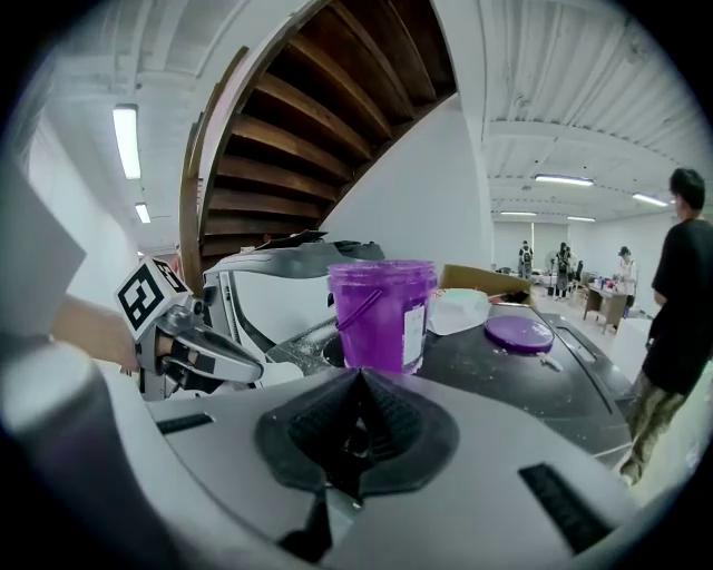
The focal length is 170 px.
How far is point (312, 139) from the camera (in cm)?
101.6
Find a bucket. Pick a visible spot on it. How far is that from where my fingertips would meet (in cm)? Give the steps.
Where the fingertips would meet: pixel (349, 364), depth ≈ 10.7 cm
Bucket: pixel (382, 300), depth ≈ 19.3 cm
Ahead = object depth - fingertip depth = 19.3 - 10.7 = 8.6 cm
Right of the fingertips ≈ 3.3 cm
Down from the fingertips ≈ -3.6 cm
Distance = √(ahead² + right² + down²) = √(8.6² + 3.3² + (-3.6)²) = 9.9 cm
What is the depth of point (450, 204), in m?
1.250
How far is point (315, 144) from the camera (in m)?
1.075
